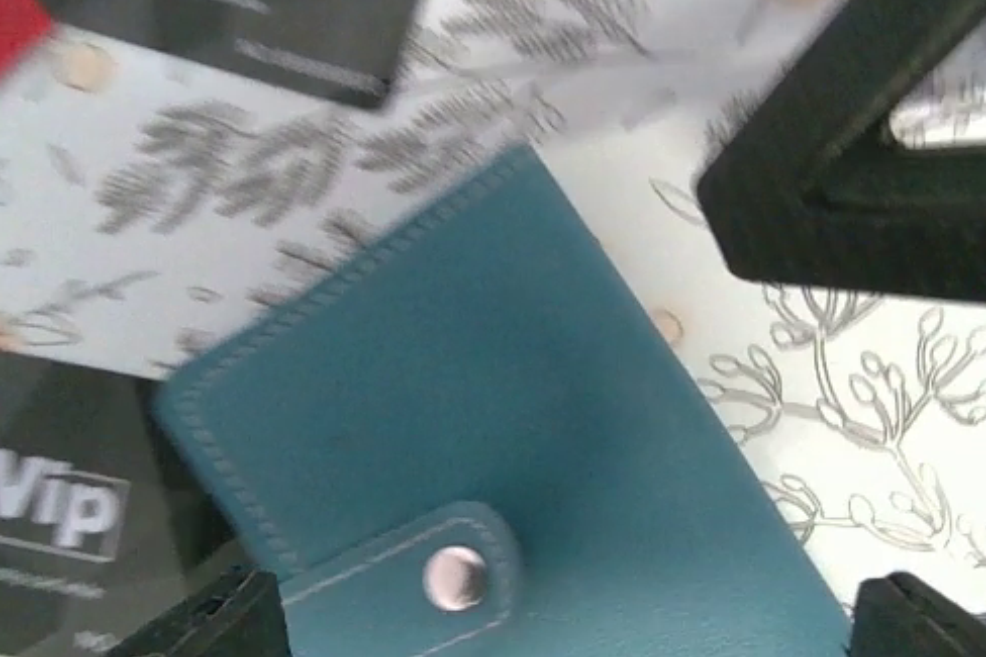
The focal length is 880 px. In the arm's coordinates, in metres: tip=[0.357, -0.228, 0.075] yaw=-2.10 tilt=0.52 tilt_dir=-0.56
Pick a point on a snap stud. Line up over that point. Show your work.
Snap stud: at (453, 579)
Going straight down, the gripper lands at: (568, 544)
Offset right in the picture ≈ -0.018 m
Offset up in the picture ≈ -0.003 m
Picture right, in the arm's axes = (cos(yaw), sin(yaw)) = (cos(-2.10), sin(-2.10)) = (-0.505, -0.863)
Picture up, in the arm's axes = (-sin(yaw), cos(yaw)) = (0.863, -0.505)
Move = offset right · picture right + offset up · picture up = -0.018 · (-0.505, -0.863) + (-0.003) · (0.863, -0.505) = (0.007, 0.017) m
Goal = tip + move = (0.357, -0.228) + (0.007, 0.017) = (0.364, -0.211) m
Distance to move = √(0.007² + 0.017²) = 0.018 m
Lined up before moving (within 0.02 m)? 0.018 < 0.02, so yes
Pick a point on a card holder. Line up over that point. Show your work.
Card holder: at (465, 457)
Going straight down, the gripper lands at: (568, 544)
Offset right in the picture ≈ -0.016 m
Offset up in the picture ≈ 0.014 m
Picture right, in the arm's axes = (cos(yaw), sin(yaw)) = (cos(-2.10), sin(-2.10)) = (-0.505, -0.863)
Picture up, in the arm's axes = (-sin(yaw), cos(yaw)) = (0.863, -0.505)
Move = offset right · picture right + offset up · picture up = -0.016 · (-0.505, -0.863) + 0.014 · (0.863, -0.505) = (0.020, 0.007) m
Goal = tip + move = (0.357, -0.228) + (0.020, 0.007) = (0.377, -0.221) m
Distance to move = √(0.020² + 0.007²) = 0.021 m
Lined up before moving (within 0.02 m)? 0.021 ≥ 0.02, so no
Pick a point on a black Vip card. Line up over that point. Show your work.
Black Vip card: at (13, 526)
Going straight down, the gripper lands at: (568, 544)
Offset right in the picture ≈ -0.100 m
Offset up in the picture ≈ 0.001 m
Picture right, in the arm's axes = (cos(yaw), sin(yaw)) = (cos(-2.10), sin(-2.10)) = (-0.505, -0.863)
Picture up, in the arm's axes = (-sin(yaw), cos(yaw)) = (0.863, -0.505)
Move = offset right · picture right + offset up · picture up = -0.100 · (-0.505, -0.863) + 0.001 · (0.863, -0.505) = (0.051, 0.086) m
Goal = tip + move = (0.357, -0.228) + (0.051, 0.086) = (0.408, -0.142) m
Distance to move = √(0.051² + 0.086²) = 0.100 m
Lined up before moving (within 0.02 m)? 0.100 ≥ 0.02, so no
